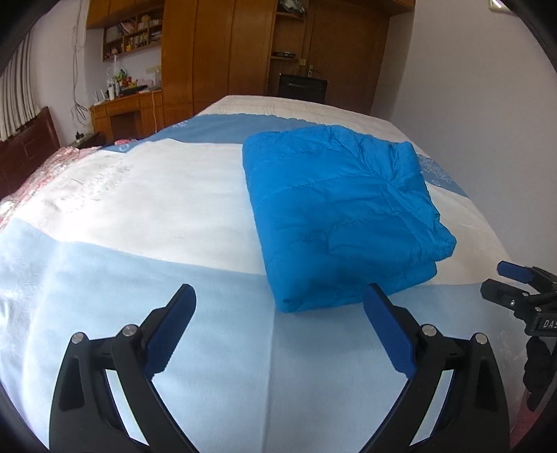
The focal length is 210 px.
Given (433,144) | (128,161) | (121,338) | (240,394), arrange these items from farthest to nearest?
1. (433,144)
2. (128,161)
3. (240,394)
4. (121,338)

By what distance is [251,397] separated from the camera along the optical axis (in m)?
0.15

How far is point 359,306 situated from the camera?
227mm

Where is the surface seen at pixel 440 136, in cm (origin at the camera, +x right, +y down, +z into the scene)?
(116.3, -66.5, 108.0)

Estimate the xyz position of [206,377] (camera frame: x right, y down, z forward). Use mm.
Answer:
(-69, 142, 156)

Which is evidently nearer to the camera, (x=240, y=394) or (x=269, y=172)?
(x=240, y=394)

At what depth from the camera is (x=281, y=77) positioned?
1.59m

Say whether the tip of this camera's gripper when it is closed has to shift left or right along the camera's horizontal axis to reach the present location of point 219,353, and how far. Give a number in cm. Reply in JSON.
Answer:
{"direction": "left", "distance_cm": 5.8}

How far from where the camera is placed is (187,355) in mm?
169

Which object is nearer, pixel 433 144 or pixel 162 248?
pixel 162 248

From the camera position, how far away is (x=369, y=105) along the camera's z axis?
7.703 feet

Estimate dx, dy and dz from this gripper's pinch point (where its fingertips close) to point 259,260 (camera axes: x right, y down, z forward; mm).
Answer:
(-24, 5, 132)

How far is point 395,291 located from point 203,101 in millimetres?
2303

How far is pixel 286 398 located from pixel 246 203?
10.75 inches

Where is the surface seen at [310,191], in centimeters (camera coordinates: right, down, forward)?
(3.7, -4.3, 24.4)

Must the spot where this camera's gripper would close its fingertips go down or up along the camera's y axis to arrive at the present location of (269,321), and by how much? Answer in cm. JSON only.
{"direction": "down", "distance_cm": 6.3}

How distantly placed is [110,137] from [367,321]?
9.977 ft

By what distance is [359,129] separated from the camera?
2.279 feet

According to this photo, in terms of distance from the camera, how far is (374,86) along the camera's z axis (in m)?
2.15

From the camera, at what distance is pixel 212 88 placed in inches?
68.08

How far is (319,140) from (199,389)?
359mm

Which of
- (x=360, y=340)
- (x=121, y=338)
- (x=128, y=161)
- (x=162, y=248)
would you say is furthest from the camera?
(x=128, y=161)

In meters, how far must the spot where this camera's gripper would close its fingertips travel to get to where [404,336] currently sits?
0.08

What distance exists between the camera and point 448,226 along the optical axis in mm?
304

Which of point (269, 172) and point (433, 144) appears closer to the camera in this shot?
point (269, 172)

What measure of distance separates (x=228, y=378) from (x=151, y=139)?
0.53 metres

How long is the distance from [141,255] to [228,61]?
84.02 inches
